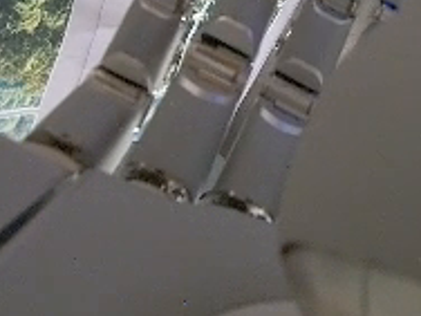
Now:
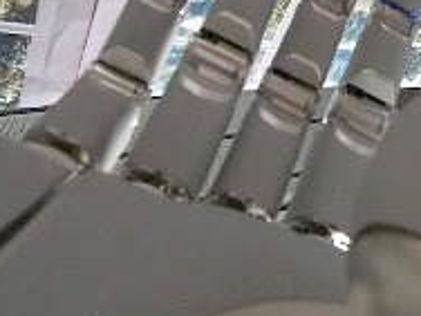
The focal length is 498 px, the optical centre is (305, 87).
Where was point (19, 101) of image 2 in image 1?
out of view
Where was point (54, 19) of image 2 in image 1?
out of view
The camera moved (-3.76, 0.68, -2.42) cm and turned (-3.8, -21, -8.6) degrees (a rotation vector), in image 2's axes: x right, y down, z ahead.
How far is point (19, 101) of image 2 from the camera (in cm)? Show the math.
Match in image 1: out of view, so can't triangulate
Depth ~ 58.6 cm
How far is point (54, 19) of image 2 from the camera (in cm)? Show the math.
Match in image 1: out of view, so can't triangulate
Depth ~ 54.7 cm
